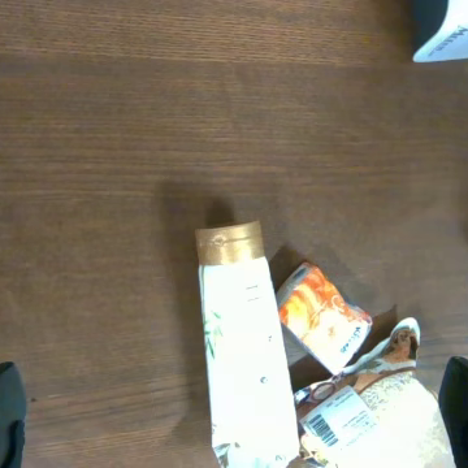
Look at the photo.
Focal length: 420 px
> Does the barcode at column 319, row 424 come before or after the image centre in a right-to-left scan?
before
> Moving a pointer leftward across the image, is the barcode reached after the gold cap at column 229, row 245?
no
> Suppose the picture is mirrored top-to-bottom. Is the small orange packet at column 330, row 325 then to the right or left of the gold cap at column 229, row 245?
right
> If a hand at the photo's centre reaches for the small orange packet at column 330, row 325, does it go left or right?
right
